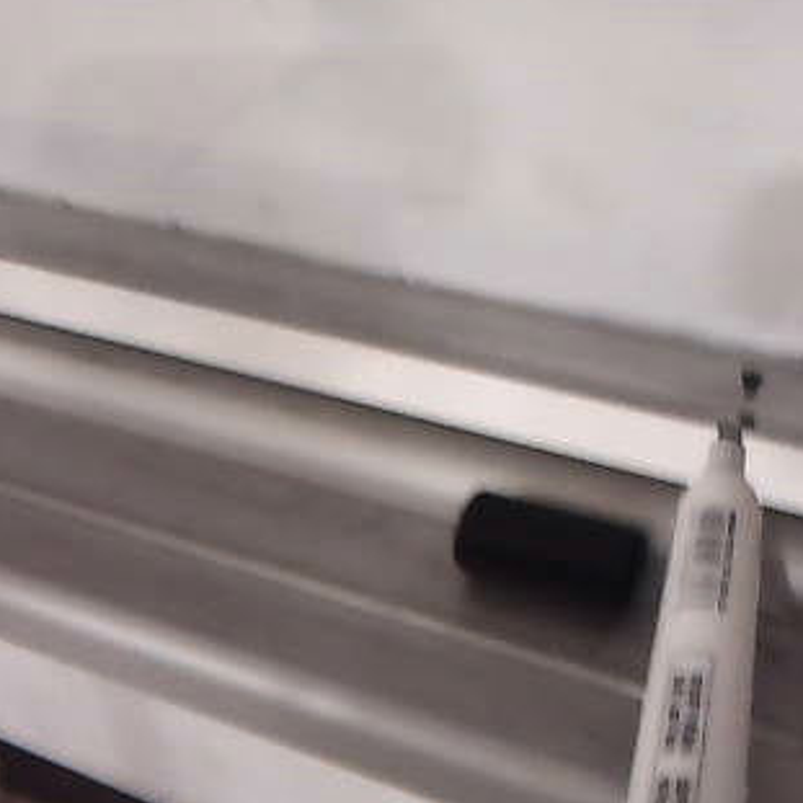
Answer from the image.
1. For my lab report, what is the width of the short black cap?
Approximately 1.3 centimeters
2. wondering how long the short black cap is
Approximately 3.3 centimeters
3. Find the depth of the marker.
Approximately 15.9 centimeters
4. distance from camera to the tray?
Approximately 24.8 centimeters
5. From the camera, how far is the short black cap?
Approximately 20.5 centimeters
